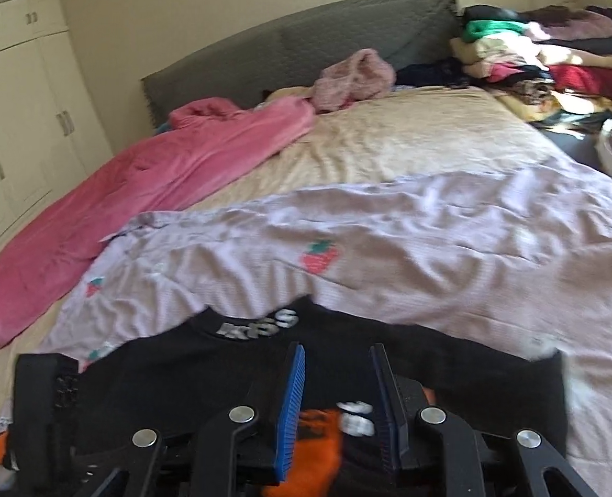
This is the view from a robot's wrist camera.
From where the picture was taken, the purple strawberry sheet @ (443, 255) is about 0.352 meters away.
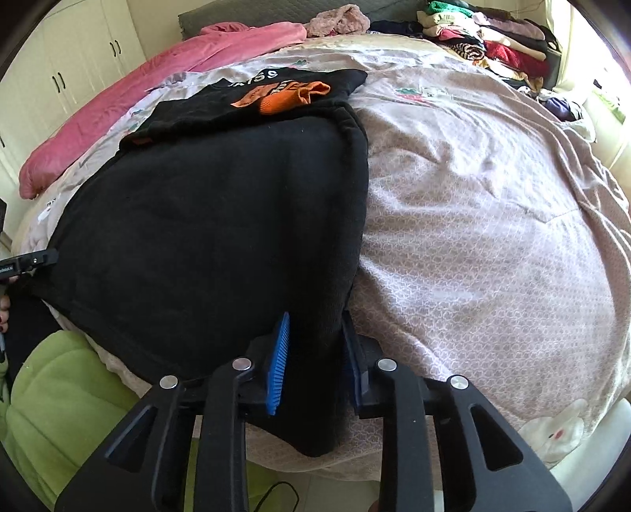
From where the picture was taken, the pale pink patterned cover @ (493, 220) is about 0.117 meters away.
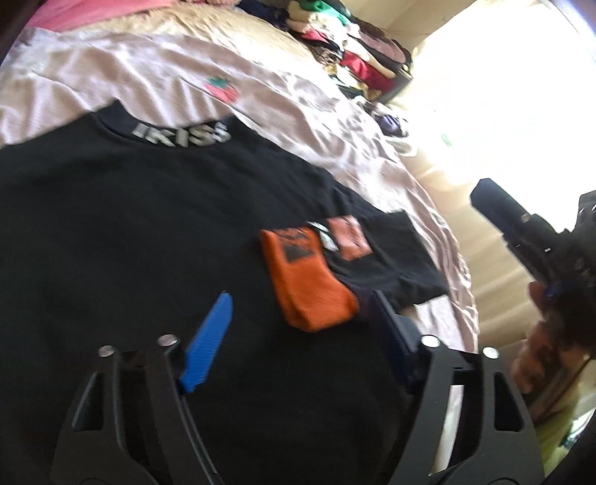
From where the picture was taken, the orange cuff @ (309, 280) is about 0.176 meters away.
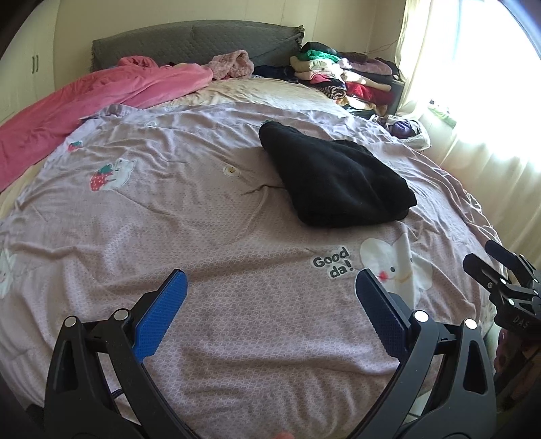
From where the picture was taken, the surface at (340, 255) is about 0.221 meters away.
